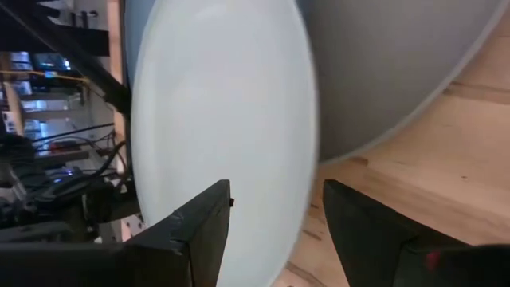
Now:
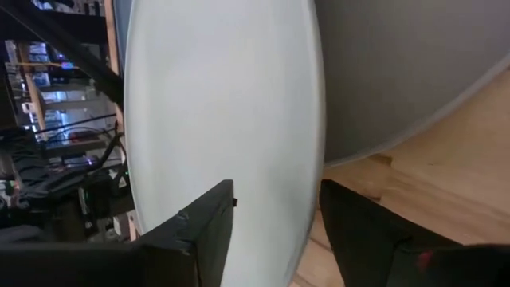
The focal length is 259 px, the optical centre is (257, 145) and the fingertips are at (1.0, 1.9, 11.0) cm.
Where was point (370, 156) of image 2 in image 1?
[349, 158]
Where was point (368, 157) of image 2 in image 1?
[347, 159]
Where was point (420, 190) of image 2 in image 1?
[390, 185]
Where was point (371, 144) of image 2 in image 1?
[351, 147]
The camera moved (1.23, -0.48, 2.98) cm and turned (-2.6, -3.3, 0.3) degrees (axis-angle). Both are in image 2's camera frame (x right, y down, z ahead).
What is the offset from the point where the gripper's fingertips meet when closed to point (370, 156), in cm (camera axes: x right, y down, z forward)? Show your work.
In image 1: (349, 158)
Lens distortion: small
Without the rotation = (349, 158) rotated by (2.6, 3.3, -0.3) degrees = (366, 146)
Disparity in y = 146 - 156 = -10 px
Pixels from centre = 146 - 145 = 1 px
Depth = (focal length * move down - pixels from centre * move ahead) / disparity = (259 * (-0.48) - 1 * 2.98) / (-10) = (-124.32 - 2.98) / (-10) = -127.3 / (-10) = 12.7 cm
Right of the camera = (x - centre x) * depth / focal length = (370 - 257) * 12.7 / 259 = 5.5 cm
Down from the camera = (y - centre y) * depth / focal length = (156 - 145) * 12.7 / 259 = 0.5 cm
From the fingertips = (right, down, depth) - fingertips = (5.5, 0.5, 12.7) - (1.0, 1.9, 11.0) = (4.5, -1.4, 1.7) cm
Between the fingers? no
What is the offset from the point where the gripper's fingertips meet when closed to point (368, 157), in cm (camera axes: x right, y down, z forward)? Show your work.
In image 1: (347, 159)
Lens distortion: small
Without the rotation = (347, 159) rotated by (2.6, 3.3, -0.3) degrees = (364, 147)
Disparity in y = 147 - 157 = -10 px
Pixels from centre = 147 - 145 = 2 px
Depth = (focal length * move down - pixels from centre * move ahead) / disparity = (259 * (-0.48) - 2 * 2.98) / (-10) = (-124.32 - 5.96) / (-10) = -130.28 / (-10) = 13.0 cm
Right of the camera = (x - centre x) * depth / focal length = (368 - 257) * 13.0 / 259 = 5.6 cm
Down from the camera = (y - centre y) * depth / focal length = (157 - 145) * 13.0 / 259 = 0.6 cm
From the fingertips = (right, down, depth) - fingertips = (5.6, 0.6, 13.0) - (1.0, 1.9, 11.0) = (4.6, -1.3, 2.0) cm
Between the fingers? no
